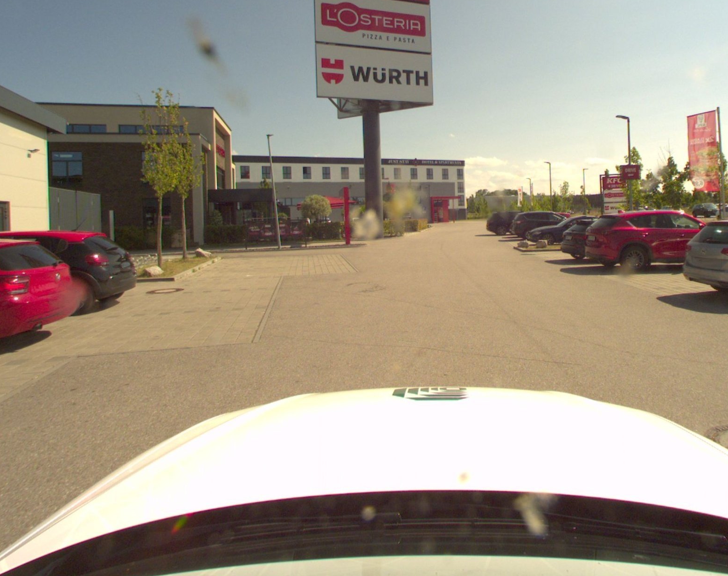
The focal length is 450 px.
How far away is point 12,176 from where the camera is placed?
54.2 feet

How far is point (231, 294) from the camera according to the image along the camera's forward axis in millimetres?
10357

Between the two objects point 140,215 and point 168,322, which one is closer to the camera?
point 168,322

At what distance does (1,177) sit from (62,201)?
3.93m

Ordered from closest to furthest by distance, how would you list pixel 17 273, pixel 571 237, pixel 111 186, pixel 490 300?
1. pixel 17 273
2. pixel 490 300
3. pixel 571 237
4. pixel 111 186

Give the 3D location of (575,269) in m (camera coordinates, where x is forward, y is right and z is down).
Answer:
(12.26, 6.06, -0.50)

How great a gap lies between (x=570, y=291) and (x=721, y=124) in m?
18.0

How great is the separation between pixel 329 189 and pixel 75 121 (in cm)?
3864

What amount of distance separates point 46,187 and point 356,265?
12.5 metres

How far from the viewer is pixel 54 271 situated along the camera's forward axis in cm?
668

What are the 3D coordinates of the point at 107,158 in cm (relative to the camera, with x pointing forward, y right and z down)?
(2888, -1532, -790)

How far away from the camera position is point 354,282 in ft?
37.9

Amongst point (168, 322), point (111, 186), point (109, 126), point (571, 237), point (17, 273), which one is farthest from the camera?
point (109, 126)

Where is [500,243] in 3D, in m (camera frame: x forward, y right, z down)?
(23.80, 7.52, -2.33)

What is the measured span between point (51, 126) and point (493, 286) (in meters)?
17.7

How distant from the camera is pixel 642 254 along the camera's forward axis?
1117 centimetres

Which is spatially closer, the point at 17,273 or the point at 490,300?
the point at 17,273

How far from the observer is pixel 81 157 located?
94.2 ft

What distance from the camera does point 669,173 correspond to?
22.6m

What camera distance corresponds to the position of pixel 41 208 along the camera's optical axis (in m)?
18.3

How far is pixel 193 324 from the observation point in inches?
296

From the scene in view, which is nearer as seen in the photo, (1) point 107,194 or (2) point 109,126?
(1) point 107,194

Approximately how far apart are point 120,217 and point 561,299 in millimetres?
28435
